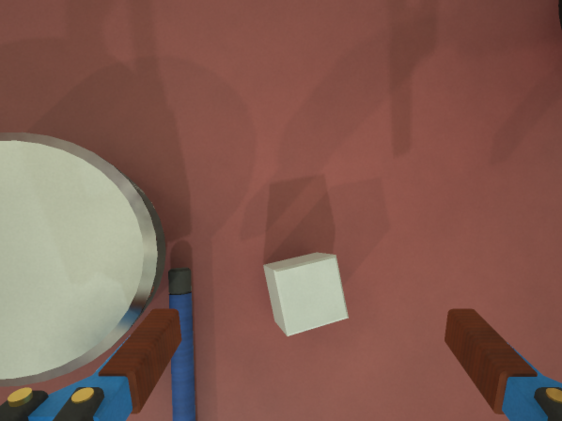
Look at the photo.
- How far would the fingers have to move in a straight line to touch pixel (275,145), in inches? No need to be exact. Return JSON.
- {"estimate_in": 4}
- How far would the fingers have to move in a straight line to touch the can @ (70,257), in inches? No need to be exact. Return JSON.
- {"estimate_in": 3}
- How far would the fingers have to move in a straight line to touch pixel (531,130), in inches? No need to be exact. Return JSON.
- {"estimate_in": 8}
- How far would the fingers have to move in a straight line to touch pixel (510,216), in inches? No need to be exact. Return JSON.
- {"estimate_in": 6}
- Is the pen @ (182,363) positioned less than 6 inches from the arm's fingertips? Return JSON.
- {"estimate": true}
